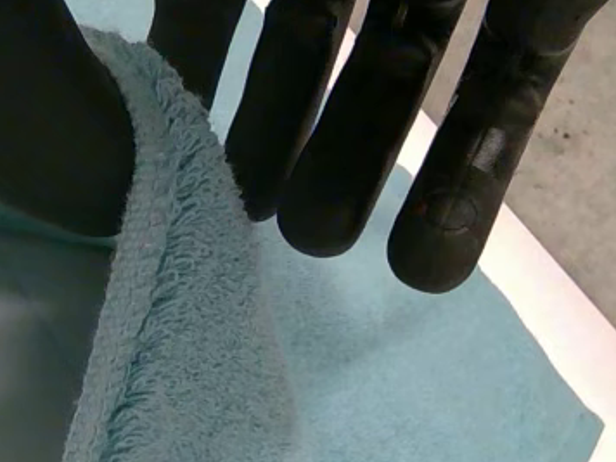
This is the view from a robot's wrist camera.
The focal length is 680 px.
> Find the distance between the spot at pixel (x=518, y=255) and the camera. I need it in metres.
0.611 metres
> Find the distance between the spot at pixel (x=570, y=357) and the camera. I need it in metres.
0.551 metres
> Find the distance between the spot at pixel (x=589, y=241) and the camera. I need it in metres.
0.648 metres
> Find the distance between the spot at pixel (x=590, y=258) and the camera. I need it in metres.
0.648 metres
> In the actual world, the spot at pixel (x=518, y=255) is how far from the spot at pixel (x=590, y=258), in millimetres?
83 millimetres
